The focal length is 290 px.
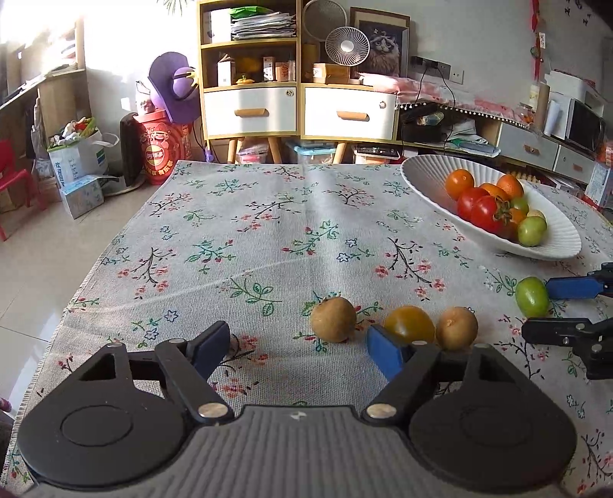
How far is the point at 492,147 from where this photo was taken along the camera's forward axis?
97.7cm

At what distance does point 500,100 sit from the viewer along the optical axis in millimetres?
1053

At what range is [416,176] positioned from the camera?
10.07 inches

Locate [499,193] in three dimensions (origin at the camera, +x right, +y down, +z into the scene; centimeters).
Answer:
(20.8, -7.1, 23.4)

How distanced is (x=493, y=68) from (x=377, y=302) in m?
1.63

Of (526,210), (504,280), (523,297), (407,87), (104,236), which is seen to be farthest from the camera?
(407,87)

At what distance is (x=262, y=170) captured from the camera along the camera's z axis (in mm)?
348

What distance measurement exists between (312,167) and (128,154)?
103.5 centimetres

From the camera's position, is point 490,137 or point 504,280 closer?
point 504,280

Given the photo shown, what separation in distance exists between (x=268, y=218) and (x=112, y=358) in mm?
186

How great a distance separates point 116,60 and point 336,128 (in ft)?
3.88

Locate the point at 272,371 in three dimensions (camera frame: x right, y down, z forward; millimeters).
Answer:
(-13, 55, 138)

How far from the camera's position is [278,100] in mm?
936

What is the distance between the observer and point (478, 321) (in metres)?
0.16

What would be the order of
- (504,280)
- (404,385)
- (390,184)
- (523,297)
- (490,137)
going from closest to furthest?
(404,385)
(523,297)
(504,280)
(390,184)
(490,137)

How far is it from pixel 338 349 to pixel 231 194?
0.685ft

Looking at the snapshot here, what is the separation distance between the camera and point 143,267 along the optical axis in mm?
198

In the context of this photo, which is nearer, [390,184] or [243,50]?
[390,184]

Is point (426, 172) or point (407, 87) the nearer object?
point (426, 172)

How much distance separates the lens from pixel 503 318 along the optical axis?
0.16 metres

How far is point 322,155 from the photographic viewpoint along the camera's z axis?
3.639 feet

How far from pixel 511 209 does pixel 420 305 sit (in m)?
0.16

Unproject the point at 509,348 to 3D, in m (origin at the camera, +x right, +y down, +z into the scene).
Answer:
(0.136, 0.055, 0.140)
